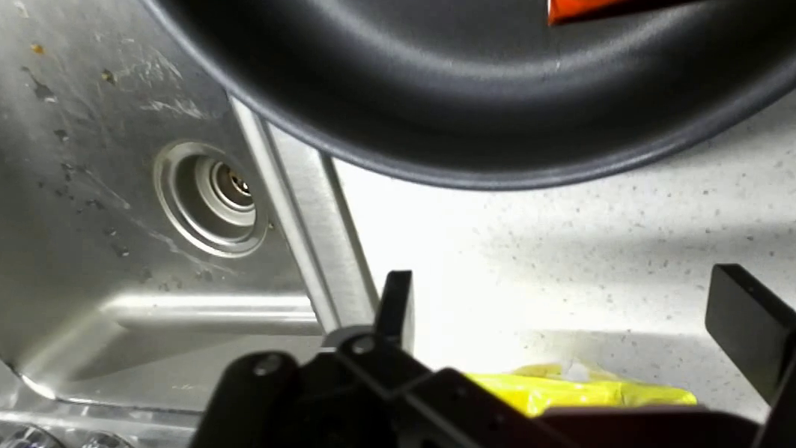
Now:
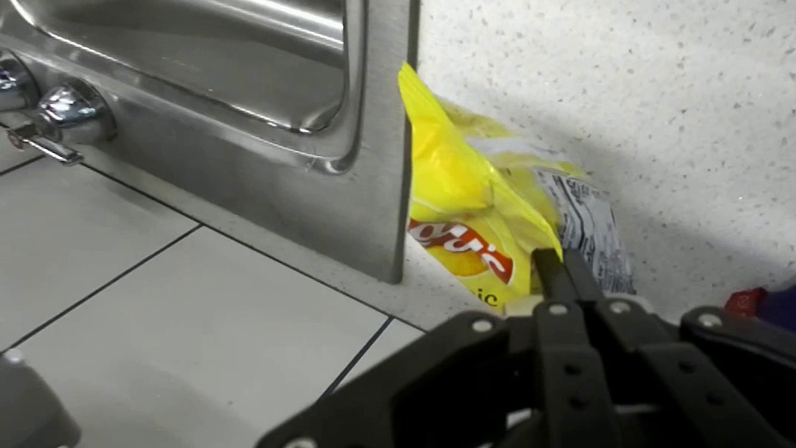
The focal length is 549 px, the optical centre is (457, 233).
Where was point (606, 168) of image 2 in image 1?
hidden
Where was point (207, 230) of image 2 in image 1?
out of view
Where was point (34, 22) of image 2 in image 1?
[53, 395]
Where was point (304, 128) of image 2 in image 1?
hidden
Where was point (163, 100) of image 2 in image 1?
[180, 429]
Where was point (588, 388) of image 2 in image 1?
on the gripper
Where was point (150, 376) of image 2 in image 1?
out of view
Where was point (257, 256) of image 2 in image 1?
out of view
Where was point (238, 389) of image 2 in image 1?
out of view
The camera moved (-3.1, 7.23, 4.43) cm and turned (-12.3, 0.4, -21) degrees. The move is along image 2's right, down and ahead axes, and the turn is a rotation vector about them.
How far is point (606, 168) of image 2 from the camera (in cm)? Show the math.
Match in image 1: hidden, so can't triangulate
Depth ≈ 27.5 cm
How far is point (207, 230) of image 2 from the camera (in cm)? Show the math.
Match in image 1: out of view, so can't triangulate
Depth ≈ 47.7 cm
